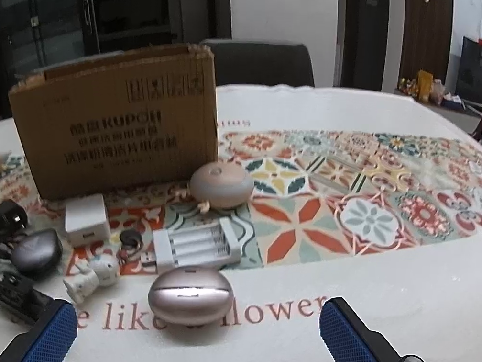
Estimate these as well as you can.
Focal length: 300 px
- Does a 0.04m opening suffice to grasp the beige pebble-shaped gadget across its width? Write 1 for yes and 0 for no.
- 0
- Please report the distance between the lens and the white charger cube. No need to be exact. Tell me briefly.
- It's 0.28m away.
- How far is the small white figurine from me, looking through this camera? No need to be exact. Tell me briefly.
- That's 0.22m.
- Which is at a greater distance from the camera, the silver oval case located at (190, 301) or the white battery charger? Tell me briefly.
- The white battery charger is the farther one.
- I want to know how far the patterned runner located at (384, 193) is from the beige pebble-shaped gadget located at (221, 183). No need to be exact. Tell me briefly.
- The distance is about 0.22m.
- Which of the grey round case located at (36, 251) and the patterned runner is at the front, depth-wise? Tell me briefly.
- The closer one is the grey round case.
